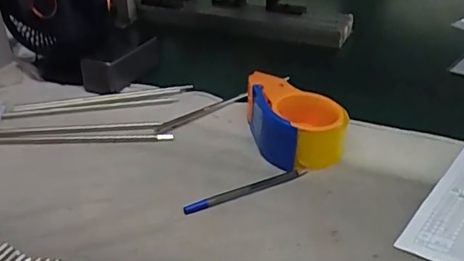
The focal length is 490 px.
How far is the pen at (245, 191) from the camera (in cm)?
48.9
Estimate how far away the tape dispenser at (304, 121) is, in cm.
56.2
